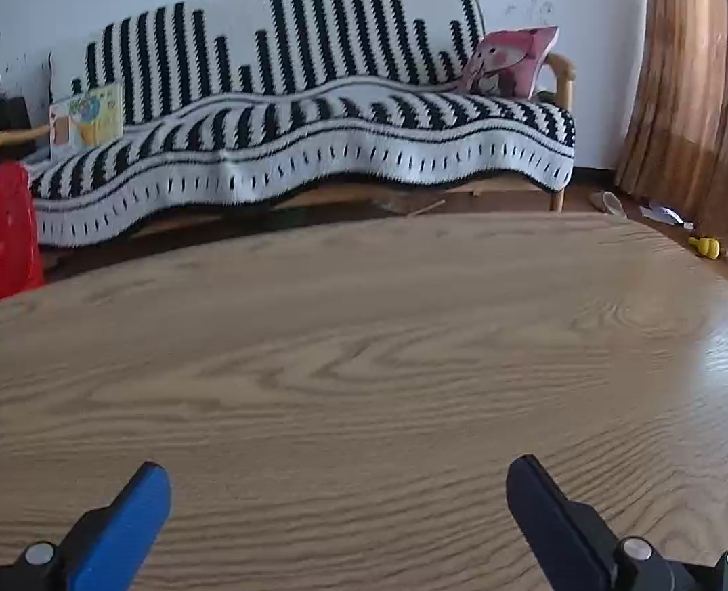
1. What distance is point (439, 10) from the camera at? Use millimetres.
around 1252 millimetres
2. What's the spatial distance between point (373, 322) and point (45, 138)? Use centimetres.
around 151.6 centimetres
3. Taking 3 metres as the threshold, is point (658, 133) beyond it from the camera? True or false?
false
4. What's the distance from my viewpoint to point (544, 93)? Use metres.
around 1.038 metres
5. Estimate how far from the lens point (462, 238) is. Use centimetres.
around 38.9 centimetres
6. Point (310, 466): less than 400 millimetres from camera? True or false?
true
